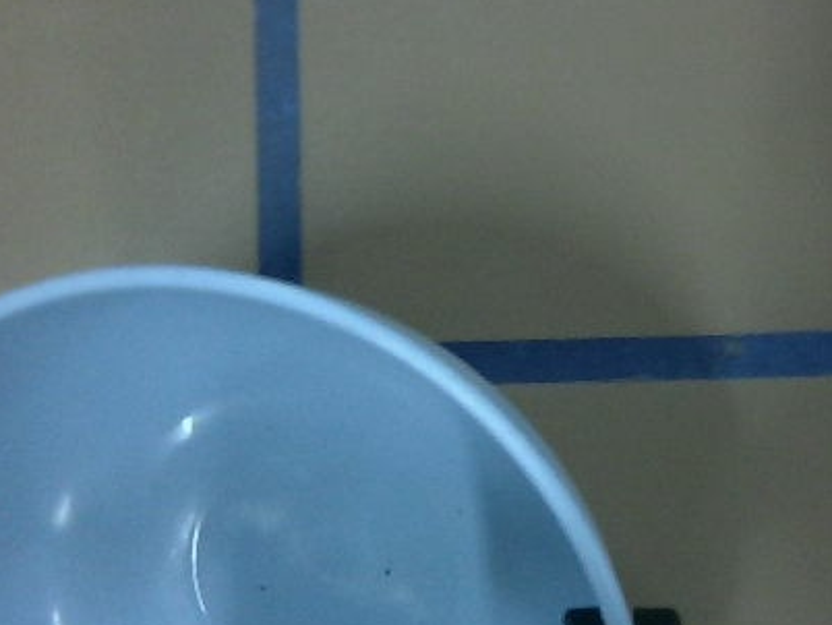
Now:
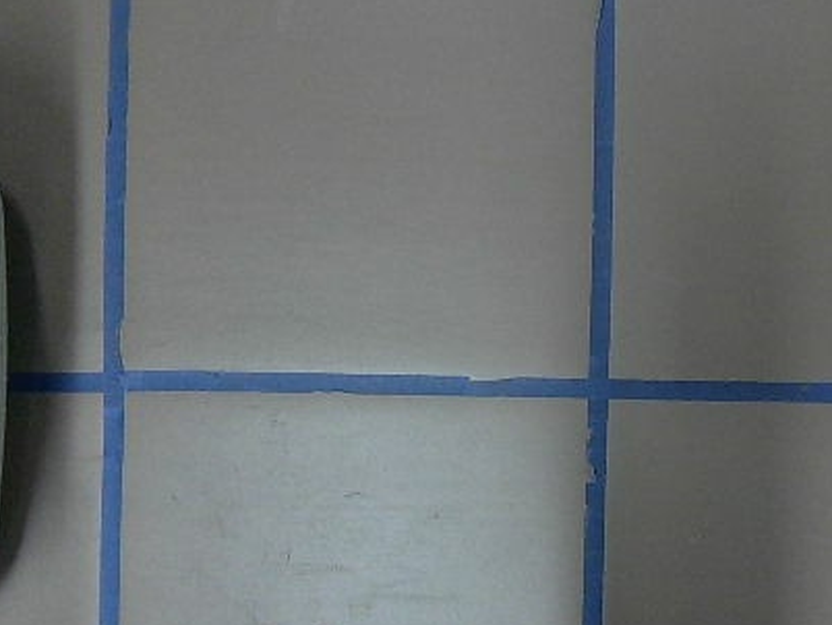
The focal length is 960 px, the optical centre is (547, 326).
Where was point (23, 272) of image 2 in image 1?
out of view
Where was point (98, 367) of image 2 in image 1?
out of view
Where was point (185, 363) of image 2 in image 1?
out of view
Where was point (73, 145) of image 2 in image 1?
out of view
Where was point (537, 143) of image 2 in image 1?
out of view
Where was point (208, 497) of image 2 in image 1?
out of view
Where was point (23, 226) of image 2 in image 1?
out of view
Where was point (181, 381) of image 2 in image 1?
out of view
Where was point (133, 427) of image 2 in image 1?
out of view
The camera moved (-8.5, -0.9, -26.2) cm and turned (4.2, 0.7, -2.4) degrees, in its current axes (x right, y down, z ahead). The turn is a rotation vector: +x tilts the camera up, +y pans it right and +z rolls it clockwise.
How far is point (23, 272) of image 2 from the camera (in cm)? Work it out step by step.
In image 1: out of view, so can't triangulate
Estimated depth ≈ 48.1 cm
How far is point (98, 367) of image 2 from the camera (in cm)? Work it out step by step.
In image 1: out of view, so can't triangulate
Estimated depth ≈ 48.0 cm
